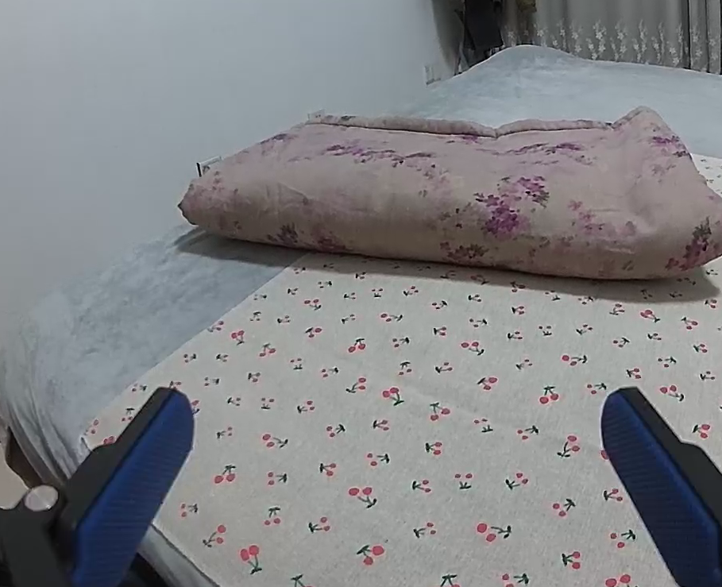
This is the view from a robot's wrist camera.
Operator: please estimate depth for the cherry-print sheet at pixel (495, 431)
Robot: 26.9 centimeters
Operator: please estimate depth for the white wall at pixel (58, 34)
Robot: 83.8 centimeters
Operator: please estimate depth for the spot at pixel (657, 274)
Robot: 33.8 centimeters
Operator: please estimate depth for the spot at pixel (161, 52)
Robot: 108.1 centimeters
Operator: please estimate depth for the spot at pixel (596, 256)
Robot: 35.4 centimeters
Operator: please estimate depth for the spot at pixel (439, 157)
Robot: 44.9 centimeters
Operator: How far would I have to move to get from the white wall at pixel (58, 34) to the cherry-print sheet at pixel (495, 431) in a straight line?
Robot: 116.6 centimeters
Operator: What's the z-distance of the spot at pixel (443, 20) from the camera?
Robot: 214.4 centimeters
